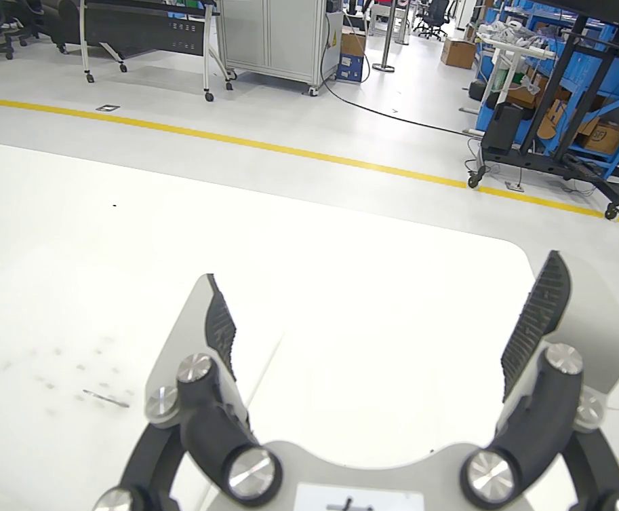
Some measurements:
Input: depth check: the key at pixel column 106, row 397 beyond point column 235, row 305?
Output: no
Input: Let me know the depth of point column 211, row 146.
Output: 86.7 inches
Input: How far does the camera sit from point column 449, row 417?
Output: 10.8 inches
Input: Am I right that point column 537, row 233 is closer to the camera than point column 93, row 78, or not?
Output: yes
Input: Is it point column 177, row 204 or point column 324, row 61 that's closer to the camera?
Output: point column 177, row 204
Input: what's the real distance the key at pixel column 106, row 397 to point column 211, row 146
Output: 84.2 inches
